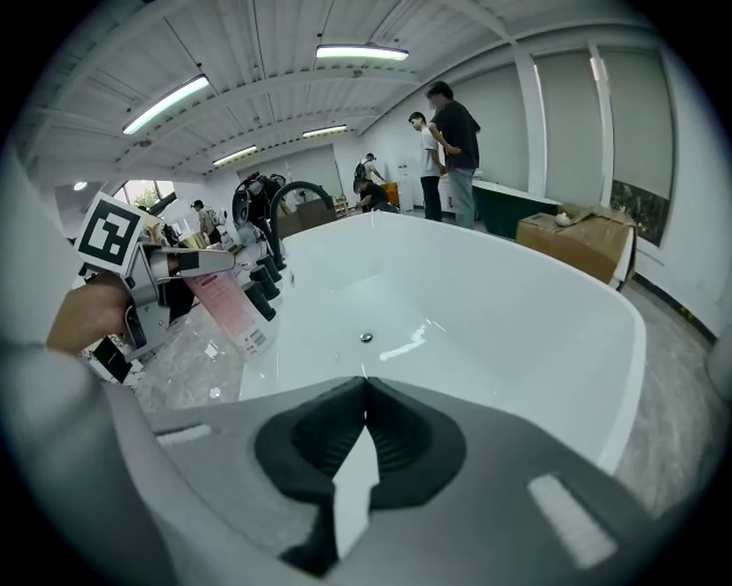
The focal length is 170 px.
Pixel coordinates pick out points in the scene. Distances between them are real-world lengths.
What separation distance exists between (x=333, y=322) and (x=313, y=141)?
6.846m

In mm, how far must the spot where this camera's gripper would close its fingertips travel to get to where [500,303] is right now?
628

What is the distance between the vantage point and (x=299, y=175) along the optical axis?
5196mm

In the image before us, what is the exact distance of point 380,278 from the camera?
133.0 cm

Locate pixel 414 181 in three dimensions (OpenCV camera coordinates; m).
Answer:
(1.243, -2.805, 3.843)

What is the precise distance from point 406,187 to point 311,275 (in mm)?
4092

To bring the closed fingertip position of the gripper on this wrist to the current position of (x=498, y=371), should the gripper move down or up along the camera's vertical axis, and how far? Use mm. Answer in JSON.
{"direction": "down", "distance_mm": 256}

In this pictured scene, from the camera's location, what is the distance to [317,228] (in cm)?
120.5

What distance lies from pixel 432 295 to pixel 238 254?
547.3 centimetres

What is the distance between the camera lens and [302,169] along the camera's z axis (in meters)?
5.152

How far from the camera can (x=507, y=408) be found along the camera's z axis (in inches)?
17.52

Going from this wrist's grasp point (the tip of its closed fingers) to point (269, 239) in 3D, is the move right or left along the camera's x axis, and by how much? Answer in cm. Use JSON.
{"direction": "left", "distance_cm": 37.5}

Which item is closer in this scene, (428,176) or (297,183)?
(297,183)

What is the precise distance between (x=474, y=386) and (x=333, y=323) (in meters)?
0.797

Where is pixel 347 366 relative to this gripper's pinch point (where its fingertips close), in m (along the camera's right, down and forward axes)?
(-0.078, 0.295, 0.660)

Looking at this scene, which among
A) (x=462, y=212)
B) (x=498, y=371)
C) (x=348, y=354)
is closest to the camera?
(x=498, y=371)

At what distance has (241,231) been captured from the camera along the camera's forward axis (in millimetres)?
5063

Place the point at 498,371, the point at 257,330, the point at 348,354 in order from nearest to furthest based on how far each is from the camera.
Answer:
the point at 257,330 < the point at 498,371 < the point at 348,354

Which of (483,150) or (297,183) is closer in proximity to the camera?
(297,183)

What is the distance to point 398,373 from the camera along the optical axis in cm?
69.4

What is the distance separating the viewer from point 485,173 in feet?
7.613

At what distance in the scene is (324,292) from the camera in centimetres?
130.5

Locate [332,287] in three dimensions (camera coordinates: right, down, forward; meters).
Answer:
(-0.259, -0.035, 1.330)

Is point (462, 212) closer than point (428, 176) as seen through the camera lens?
Yes

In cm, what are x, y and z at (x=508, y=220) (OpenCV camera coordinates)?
(182.9, -92.2, 174.3)

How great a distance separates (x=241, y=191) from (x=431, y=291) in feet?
7.878

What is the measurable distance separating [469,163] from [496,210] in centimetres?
79.0
